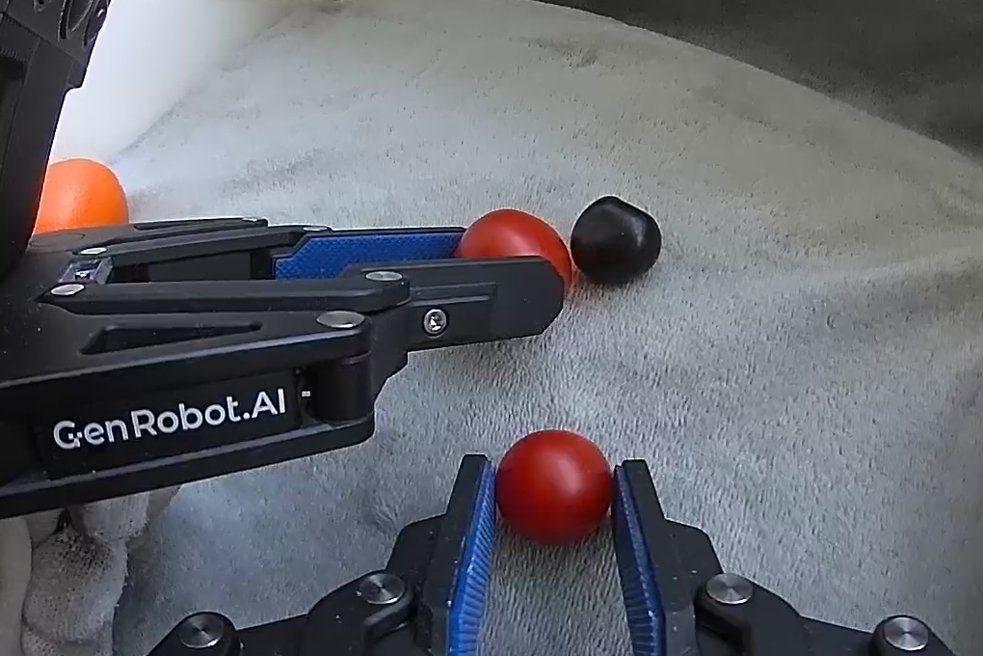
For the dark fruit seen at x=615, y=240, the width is one inch.
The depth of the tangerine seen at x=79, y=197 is eight inches.
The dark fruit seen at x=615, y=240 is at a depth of six inches.
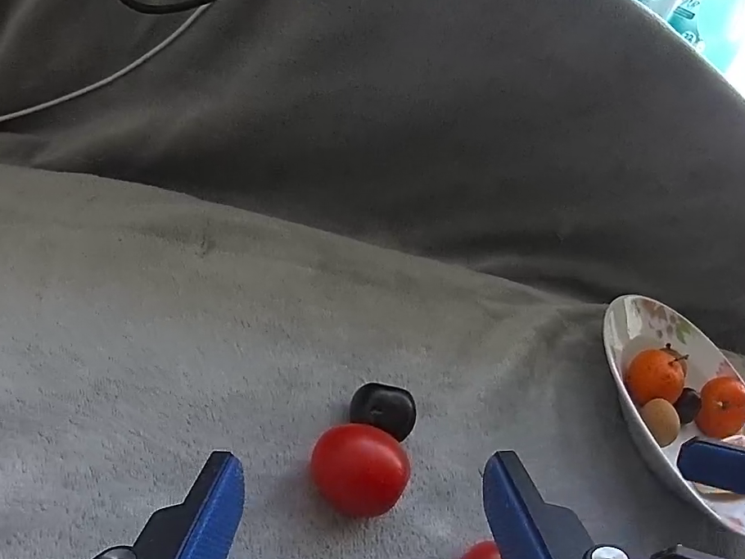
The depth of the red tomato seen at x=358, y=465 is six inches.
